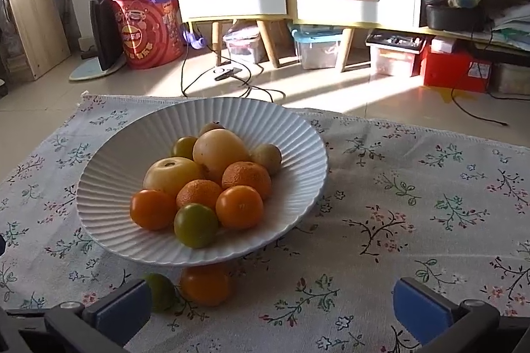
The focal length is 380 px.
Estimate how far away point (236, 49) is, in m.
1.263
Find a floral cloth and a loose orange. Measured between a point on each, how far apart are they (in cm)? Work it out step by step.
Floral cloth: at (503, 215), depth ≈ 27.9 cm
Loose orange: at (205, 284), depth ≈ 23.5 cm
Gap in the image plane ≈ 24.5 cm
Depth gap = 27.9 - 23.5 = 4.4 cm
Straight-line distance = √(gap in the image plane² + depth gap²) = √(24.5² + 4.4²) = 24.9 cm
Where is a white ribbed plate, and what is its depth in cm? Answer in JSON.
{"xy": [306, 150], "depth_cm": 30.9}
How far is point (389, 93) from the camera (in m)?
1.084
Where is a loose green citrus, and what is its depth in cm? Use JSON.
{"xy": [161, 289], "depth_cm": 23.7}
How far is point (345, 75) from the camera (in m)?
1.182
